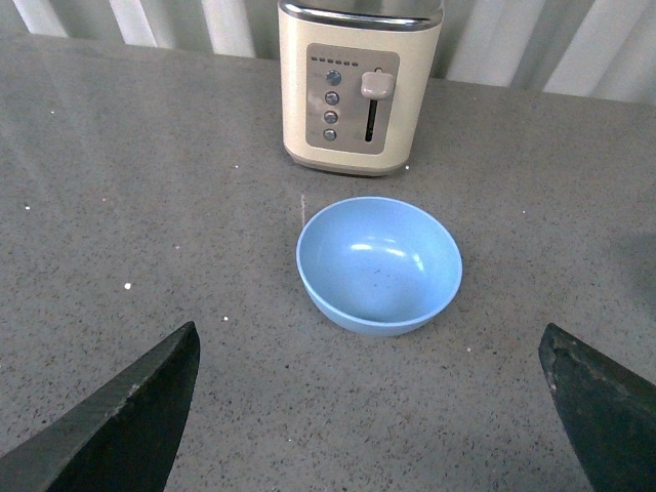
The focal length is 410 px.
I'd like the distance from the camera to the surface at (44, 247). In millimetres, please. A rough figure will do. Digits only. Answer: 389
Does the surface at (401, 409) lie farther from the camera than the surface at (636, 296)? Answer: no
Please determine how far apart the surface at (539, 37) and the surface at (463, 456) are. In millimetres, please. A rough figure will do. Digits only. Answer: 593
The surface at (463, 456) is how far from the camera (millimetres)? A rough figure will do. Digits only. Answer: 282
